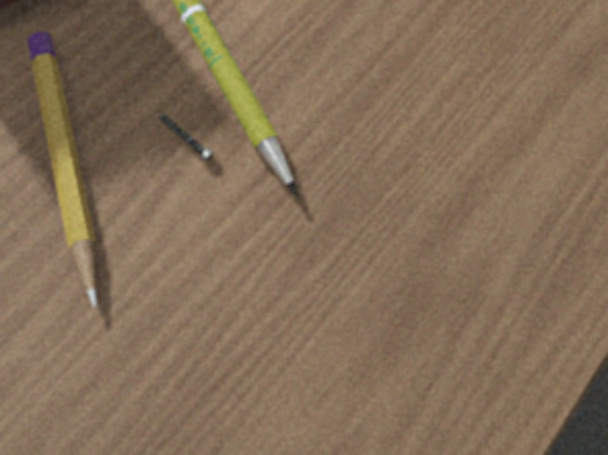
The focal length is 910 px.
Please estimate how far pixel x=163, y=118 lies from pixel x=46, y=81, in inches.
1.6
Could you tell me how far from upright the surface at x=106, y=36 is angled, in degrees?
90
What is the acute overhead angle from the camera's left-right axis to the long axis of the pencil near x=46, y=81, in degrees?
73
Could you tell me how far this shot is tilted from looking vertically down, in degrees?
24
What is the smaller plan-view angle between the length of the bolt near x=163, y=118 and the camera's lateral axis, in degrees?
40
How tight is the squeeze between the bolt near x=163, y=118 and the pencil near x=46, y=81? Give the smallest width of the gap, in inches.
1.2
